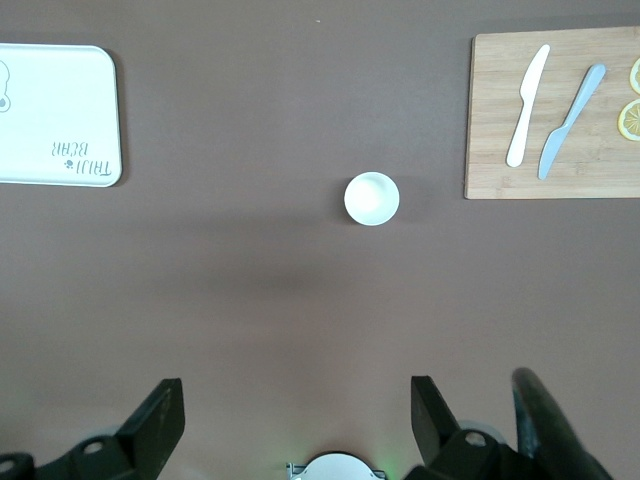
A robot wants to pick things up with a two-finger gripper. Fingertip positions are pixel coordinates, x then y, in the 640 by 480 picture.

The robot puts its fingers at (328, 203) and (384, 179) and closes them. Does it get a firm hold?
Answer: No

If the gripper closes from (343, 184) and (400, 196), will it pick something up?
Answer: Yes

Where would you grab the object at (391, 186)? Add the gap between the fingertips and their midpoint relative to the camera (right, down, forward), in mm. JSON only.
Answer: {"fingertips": [[344, 208], [399, 188]], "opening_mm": 89, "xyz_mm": [76, -65, 593]}

